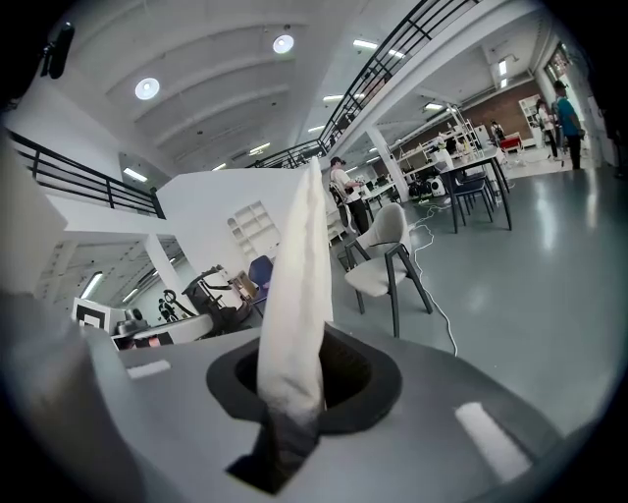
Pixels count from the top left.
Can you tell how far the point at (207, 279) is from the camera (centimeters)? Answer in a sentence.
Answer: The z-distance from the camera to the point at (207, 279) is 214.2 cm.
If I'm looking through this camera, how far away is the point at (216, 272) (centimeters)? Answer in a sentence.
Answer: In camera coordinates, the point at (216, 272) has a depth of 233.5 cm.
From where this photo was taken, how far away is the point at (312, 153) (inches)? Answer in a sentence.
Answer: The point at (312, 153) is at a depth of 226.6 in.
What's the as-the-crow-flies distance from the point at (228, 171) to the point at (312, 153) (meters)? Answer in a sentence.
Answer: Measured point to point, the point at (228, 171) and the point at (312, 153) are 4.029 m apart.
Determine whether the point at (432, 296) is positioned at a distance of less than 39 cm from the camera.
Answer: no
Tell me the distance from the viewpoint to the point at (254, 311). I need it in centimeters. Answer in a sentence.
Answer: The point at (254, 311) sits 244.9 cm from the camera.
